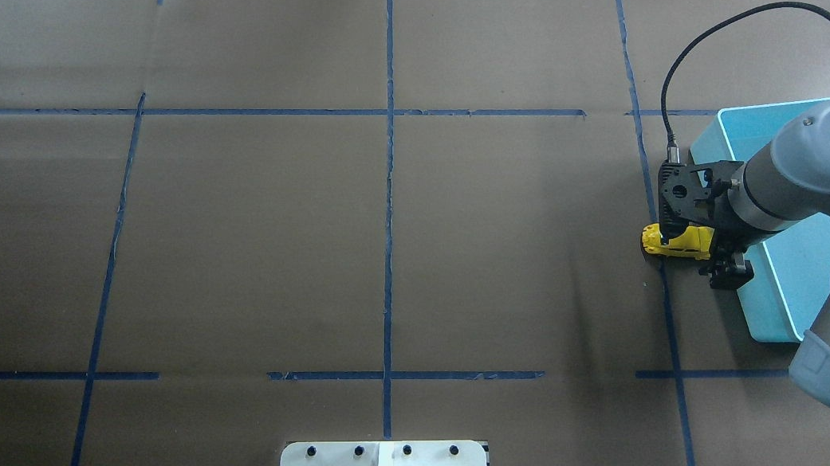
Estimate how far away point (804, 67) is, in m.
0.934
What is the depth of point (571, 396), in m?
0.750
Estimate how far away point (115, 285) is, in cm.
79.4
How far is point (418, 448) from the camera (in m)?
0.711
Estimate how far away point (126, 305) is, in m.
0.789
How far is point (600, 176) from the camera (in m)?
0.862
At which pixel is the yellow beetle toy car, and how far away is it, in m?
(694, 243), 0.787 m
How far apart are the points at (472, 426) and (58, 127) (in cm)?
77.4
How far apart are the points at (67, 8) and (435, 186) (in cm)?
71.4
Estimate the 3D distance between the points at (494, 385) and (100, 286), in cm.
57.2
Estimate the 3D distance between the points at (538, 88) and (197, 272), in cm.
60.4
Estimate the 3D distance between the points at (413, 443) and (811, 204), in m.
0.519
